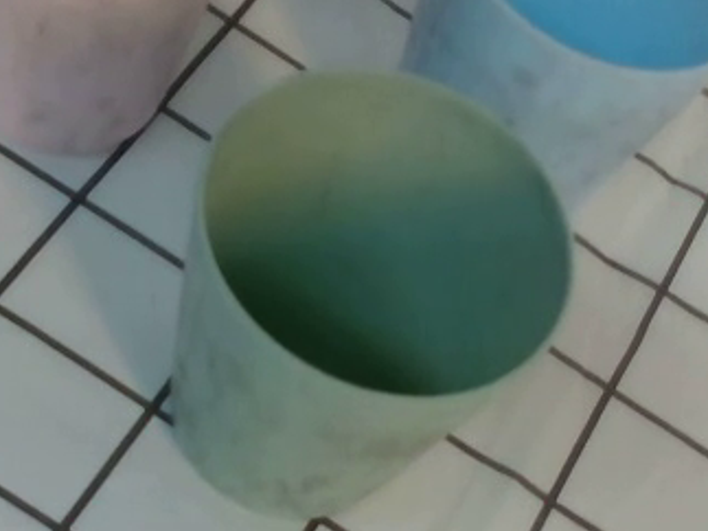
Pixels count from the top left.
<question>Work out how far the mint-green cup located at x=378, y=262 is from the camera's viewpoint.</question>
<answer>31.8 cm.</answer>
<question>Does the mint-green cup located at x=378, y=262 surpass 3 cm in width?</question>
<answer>Yes.</answer>
